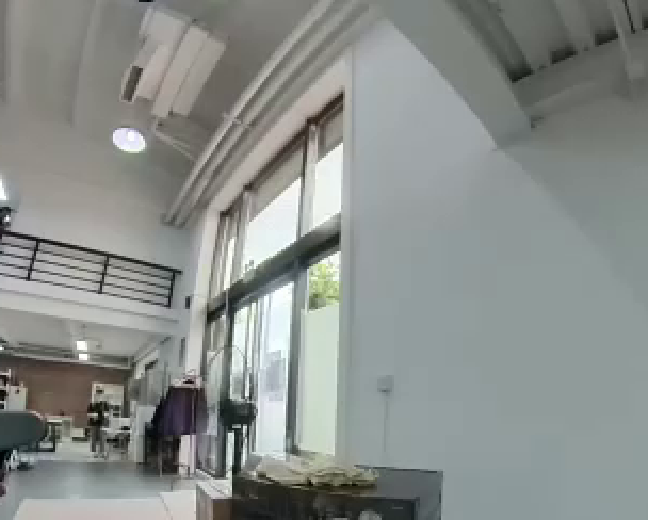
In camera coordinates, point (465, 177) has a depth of 167.5 cm.
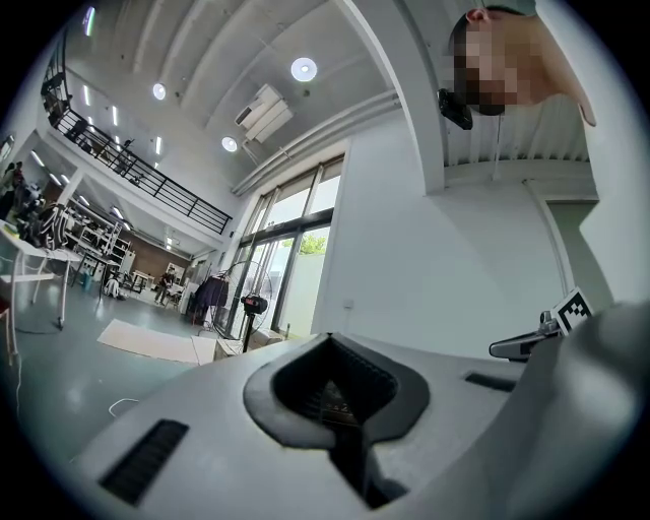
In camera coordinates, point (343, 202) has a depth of 201.0 cm.
